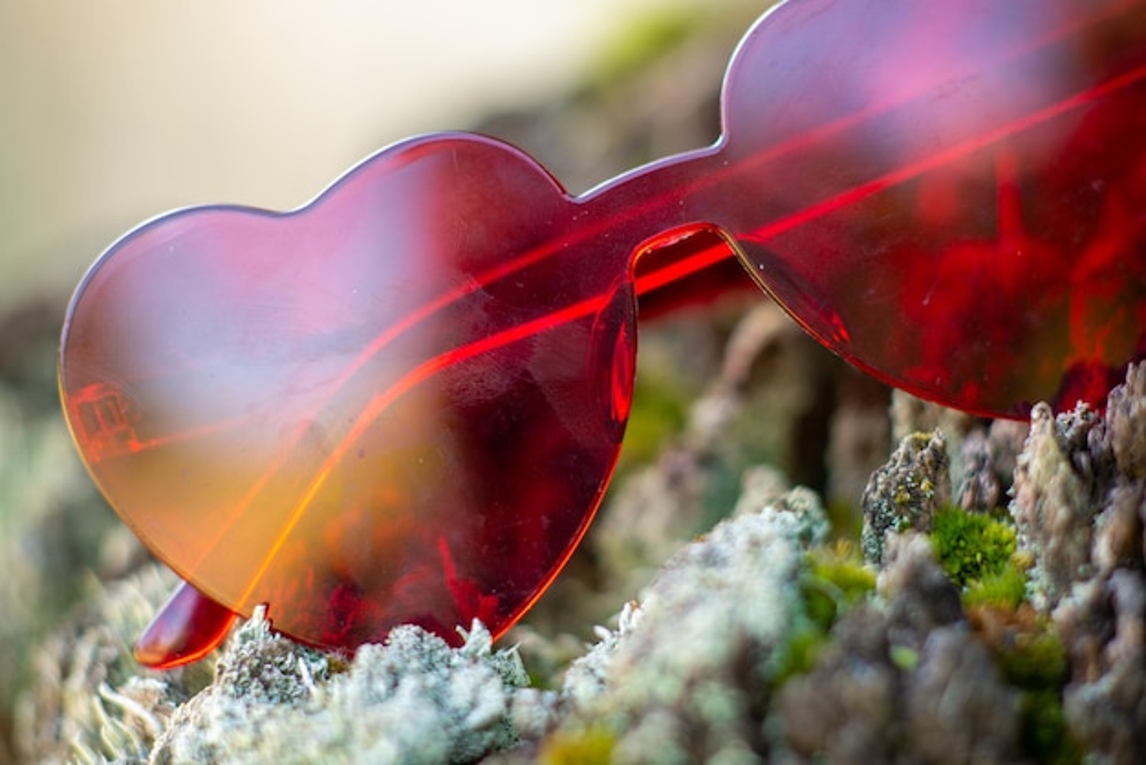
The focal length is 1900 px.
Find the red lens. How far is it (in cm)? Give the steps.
Location: (363, 396)
Opposite edges: (72, 429), (632, 357)
Span in the image = sqrt((632 - 72)^2 + (429 - 357)^2) = 565 px
Physical span ≈ 6.3 cm
Depth = focal length * physical span / span in the image = 1900 * 6.3 / 565 = 21.2 cm
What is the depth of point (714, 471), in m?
0.280
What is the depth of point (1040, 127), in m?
0.211
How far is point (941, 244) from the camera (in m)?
0.212
